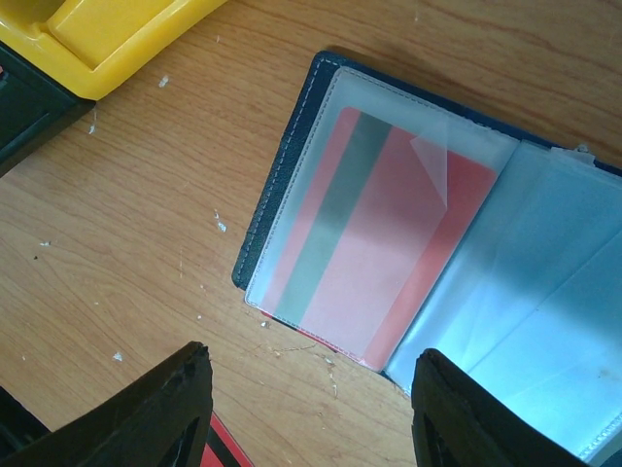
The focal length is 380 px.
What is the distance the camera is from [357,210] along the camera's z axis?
0.130m

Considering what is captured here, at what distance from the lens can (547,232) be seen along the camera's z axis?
0.367ft

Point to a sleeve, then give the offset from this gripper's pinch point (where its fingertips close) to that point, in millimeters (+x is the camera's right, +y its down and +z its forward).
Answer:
(326,117), offset (4, -70, 29)

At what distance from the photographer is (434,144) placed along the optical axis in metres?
0.118

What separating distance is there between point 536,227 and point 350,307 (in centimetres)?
6.7

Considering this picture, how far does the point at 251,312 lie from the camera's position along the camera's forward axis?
176 millimetres

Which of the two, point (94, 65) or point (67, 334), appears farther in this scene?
point (67, 334)

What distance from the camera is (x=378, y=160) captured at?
12.4 cm

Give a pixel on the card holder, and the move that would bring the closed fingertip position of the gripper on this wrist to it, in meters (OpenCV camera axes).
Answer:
(544, 293), offset (0.069, -0.014, 0.018)

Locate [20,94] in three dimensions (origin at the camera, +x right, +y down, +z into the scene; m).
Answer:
(-0.115, -0.054, 0.149)

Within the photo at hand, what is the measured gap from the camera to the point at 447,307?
0.419 ft

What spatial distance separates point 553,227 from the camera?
111 millimetres

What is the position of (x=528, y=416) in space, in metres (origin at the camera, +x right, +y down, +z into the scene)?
(0.070, 0.059, 0.121)

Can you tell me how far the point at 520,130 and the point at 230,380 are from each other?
165mm

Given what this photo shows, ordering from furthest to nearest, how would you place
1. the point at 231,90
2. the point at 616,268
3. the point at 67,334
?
the point at 67,334
the point at 231,90
the point at 616,268

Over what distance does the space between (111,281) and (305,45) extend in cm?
16.1

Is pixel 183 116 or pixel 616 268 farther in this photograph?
pixel 183 116

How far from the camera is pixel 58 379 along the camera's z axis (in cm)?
24.8

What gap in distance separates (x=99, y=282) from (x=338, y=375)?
14.5cm
